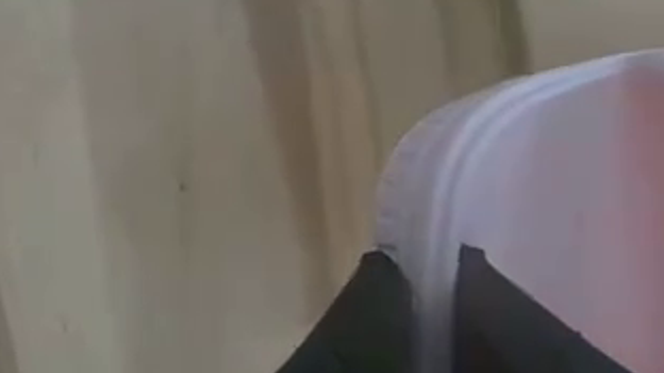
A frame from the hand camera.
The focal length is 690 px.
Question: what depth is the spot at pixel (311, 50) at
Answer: approximately 0.295 metres

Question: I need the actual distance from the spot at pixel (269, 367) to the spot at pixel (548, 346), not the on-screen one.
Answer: approximately 0.244 metres

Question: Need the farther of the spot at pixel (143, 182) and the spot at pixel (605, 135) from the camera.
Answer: the spot at pixel (143, 182)

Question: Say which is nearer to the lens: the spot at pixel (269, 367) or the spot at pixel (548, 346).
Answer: the spot at pixel (548, 346)

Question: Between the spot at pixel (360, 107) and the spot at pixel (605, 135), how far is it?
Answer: approximately 0.195 metres

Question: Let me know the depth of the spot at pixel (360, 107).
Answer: approximately 0.302 metres

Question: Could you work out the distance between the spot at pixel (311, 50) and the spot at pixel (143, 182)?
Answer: approximately 0.090 metres

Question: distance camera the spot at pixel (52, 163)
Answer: approximately 0.283 metres

